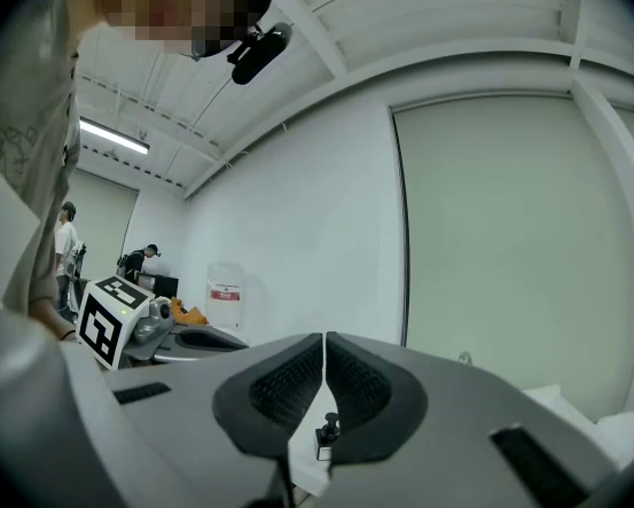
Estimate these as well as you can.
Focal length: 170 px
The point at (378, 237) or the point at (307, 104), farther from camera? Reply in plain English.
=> The point at (307, 104) is the farther one.
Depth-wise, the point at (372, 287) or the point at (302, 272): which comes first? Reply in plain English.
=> The point at (372, 287).
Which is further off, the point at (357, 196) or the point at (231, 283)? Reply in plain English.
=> The point at (231, 283) is further away.
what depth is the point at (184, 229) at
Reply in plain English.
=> Close to 2833 millimetres.
